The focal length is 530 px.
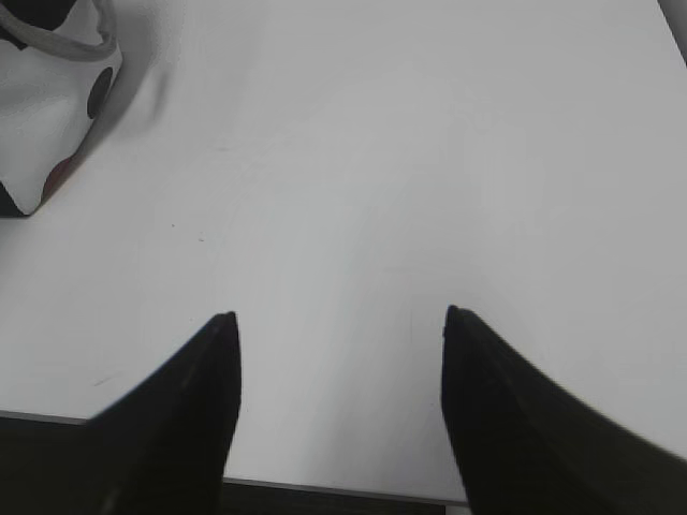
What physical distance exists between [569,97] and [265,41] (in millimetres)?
307

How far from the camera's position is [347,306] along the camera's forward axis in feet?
1.236

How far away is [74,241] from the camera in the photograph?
1.350 ft

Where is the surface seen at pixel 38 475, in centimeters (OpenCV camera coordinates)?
(-3.7, 2.8, 6.3)

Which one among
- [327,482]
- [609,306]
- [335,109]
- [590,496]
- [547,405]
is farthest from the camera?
[335,109]

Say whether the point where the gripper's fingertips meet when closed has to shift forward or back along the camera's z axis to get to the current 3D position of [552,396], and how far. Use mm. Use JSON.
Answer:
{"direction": "back", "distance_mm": 38}

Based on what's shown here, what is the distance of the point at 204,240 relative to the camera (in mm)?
410

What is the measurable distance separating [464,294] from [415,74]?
24.4 centimetres

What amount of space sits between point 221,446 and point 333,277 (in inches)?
11.29

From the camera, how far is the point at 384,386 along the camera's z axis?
1.128 ft

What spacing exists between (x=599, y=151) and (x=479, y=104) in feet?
0.368

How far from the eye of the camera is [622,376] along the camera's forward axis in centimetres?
34.6

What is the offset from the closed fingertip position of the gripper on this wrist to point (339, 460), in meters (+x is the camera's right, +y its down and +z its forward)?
(-0.003, 0.109, 0.198)

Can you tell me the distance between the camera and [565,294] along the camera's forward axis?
37.9cm

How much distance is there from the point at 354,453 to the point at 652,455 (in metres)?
0.277

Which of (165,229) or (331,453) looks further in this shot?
(165,229)

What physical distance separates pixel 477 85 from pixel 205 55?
0.274 metres

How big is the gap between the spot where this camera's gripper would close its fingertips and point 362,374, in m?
0.237

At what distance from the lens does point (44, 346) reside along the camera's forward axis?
363 millimetres

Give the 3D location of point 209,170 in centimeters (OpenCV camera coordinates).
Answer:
(-11.6, -5.8, 45.2)

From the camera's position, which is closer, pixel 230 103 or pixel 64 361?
pixel 64 361

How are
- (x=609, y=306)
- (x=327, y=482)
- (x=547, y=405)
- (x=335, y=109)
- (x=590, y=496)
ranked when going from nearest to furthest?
1. (x=590, y=496)
2. (x=547, y=405)
3. (x=327, y=482)
4. (x=609, y=306)
5. (x=335, y=109)

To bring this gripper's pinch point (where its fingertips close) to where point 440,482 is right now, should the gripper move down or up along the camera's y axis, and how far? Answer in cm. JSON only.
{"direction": "down", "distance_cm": 11.8}

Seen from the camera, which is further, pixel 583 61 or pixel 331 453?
pixel 583 61

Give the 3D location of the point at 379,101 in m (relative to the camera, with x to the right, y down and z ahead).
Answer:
(0.032, -0.129, 0.497)

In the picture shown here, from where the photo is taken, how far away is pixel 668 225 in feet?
1.350

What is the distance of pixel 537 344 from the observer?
0.359 meters
